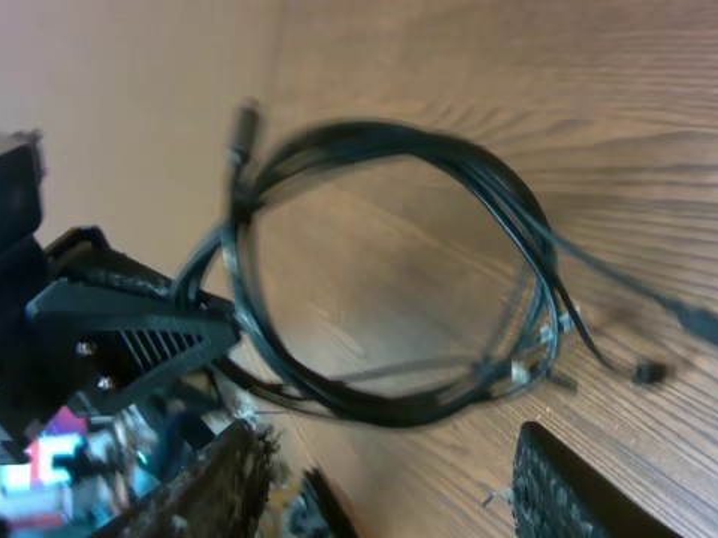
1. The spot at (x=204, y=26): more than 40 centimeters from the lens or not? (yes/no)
Yes.
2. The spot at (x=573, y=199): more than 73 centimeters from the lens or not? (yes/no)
No.
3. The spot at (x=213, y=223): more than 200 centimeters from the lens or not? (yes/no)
No.
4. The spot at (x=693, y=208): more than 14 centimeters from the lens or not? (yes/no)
Yes.
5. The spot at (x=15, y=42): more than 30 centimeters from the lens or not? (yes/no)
Yes.
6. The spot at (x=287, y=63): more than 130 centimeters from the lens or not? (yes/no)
No.
